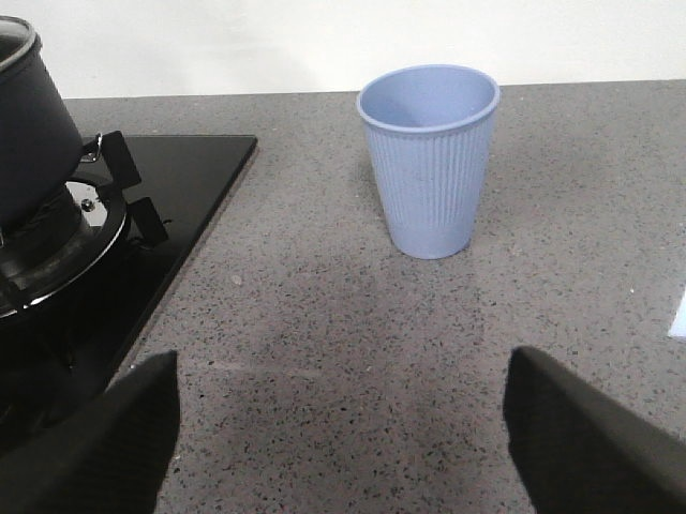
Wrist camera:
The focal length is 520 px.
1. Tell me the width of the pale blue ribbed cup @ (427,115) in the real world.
6.7 cm
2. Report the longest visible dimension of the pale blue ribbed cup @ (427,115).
11.9 cm
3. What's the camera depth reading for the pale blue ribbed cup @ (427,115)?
34.4 cm
